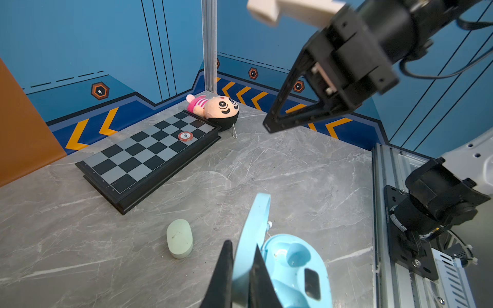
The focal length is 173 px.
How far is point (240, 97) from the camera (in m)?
0.82
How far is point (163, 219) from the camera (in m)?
0.34
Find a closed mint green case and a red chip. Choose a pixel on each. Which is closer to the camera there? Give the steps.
Closed mint green case: at (179, 238), depth ~ 29.2 cm
Red chip: at (185, 136), depth ~ 47.7 cm
Depths: 29.2 < 47.7
Closer: closed mint green case
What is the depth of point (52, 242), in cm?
29.4
